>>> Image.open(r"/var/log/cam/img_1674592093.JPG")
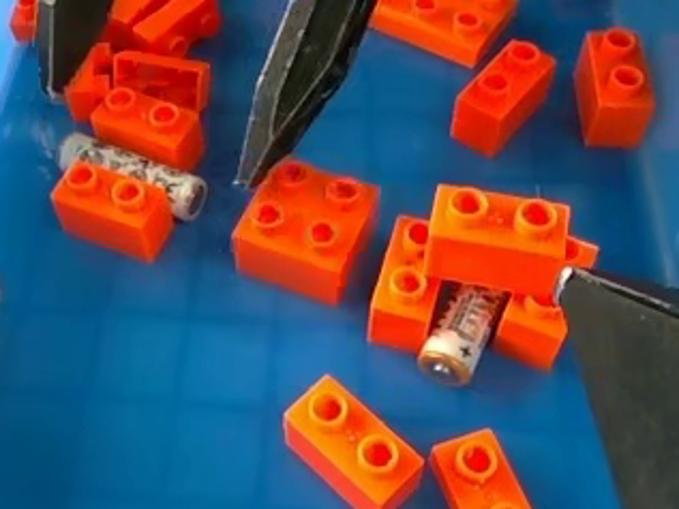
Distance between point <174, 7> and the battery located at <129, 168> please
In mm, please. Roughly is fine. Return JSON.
{"result_mm": 65}
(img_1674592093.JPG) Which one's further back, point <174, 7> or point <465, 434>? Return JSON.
{"result": "point <174, 7>"}
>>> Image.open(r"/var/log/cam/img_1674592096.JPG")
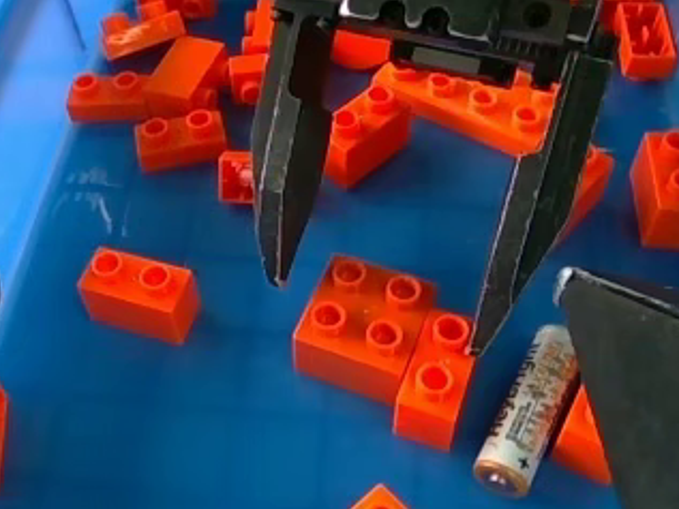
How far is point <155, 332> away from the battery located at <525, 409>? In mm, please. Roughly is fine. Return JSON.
{"result_mm": 99}
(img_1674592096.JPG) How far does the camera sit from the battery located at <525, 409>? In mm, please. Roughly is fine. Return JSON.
{"result_mm": 208}
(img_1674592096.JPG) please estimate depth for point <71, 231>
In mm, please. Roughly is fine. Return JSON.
{"result_mm": 258}
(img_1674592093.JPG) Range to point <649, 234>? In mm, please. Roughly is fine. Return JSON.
{"result_mm": 239}
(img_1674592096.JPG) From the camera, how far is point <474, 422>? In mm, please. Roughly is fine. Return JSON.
{"result_mm": 222}
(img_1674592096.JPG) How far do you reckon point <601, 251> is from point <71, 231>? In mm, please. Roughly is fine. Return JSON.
{"result_mm": 157}
